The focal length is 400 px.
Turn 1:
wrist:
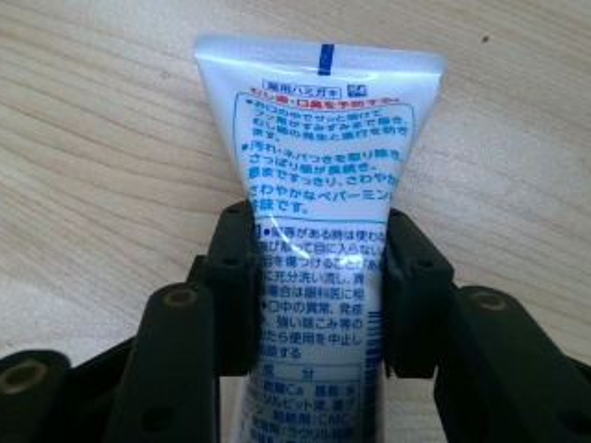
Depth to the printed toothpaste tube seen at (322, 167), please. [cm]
8.2 cm
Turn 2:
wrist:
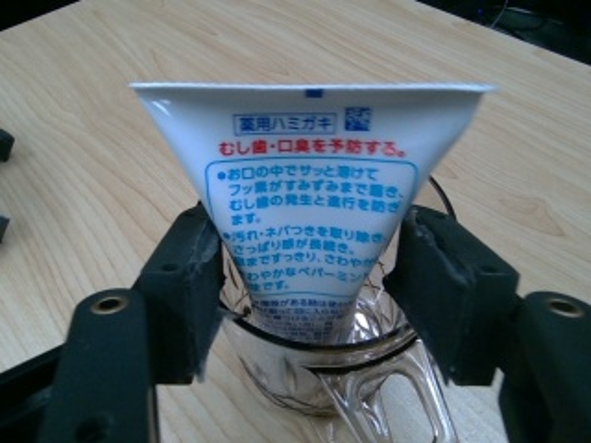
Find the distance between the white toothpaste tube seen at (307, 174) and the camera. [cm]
6.7 cm
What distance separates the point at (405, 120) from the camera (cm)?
6.1 cm
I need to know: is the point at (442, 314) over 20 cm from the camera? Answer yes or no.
no
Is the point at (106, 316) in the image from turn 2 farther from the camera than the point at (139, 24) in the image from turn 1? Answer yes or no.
no
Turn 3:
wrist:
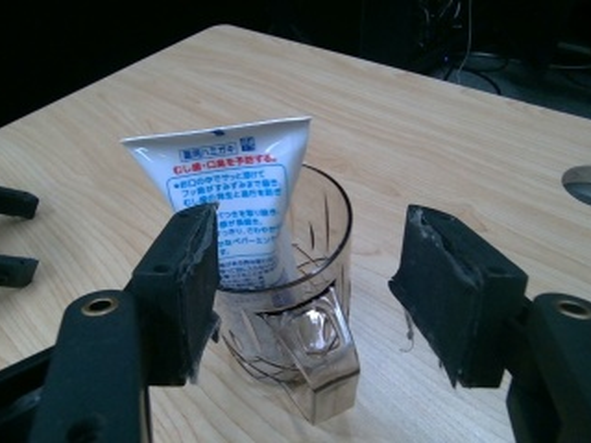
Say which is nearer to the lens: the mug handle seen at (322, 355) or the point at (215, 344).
the mug handle seen at (322, 355)
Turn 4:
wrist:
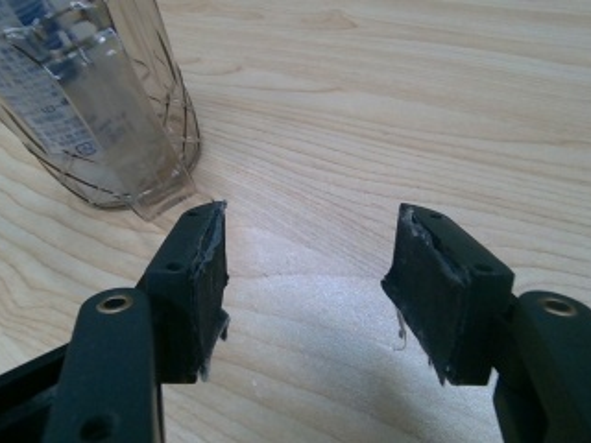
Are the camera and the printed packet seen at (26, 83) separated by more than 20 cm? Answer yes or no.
no
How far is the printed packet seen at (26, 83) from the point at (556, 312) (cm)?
15.2 cm
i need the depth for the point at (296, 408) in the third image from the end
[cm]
17.3 cm
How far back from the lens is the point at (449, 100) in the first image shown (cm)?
12.0 cm
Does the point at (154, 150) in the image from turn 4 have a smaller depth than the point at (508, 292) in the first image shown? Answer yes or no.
no
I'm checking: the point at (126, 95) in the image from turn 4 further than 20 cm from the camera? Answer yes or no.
no
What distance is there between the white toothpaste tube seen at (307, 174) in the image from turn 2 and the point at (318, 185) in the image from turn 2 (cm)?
0.3 cm
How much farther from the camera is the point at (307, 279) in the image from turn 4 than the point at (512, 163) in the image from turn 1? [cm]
2.7 cm
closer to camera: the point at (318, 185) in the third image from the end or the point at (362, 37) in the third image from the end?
the point at (318, 185) in the third image from the end
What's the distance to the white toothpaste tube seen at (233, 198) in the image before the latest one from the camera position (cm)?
13.8 cm
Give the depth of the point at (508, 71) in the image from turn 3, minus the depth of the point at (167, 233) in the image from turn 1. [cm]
156.7 cm
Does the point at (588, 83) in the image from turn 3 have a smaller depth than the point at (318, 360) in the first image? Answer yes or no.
no
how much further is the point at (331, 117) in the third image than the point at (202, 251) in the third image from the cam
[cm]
31.6 cm
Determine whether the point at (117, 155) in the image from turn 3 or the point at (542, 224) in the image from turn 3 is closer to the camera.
the point at (542, 224) in the image from turn 3
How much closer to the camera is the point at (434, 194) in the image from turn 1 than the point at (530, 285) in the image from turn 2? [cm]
9.5 cm
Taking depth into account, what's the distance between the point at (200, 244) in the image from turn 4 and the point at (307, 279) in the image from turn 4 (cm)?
6.9 cm
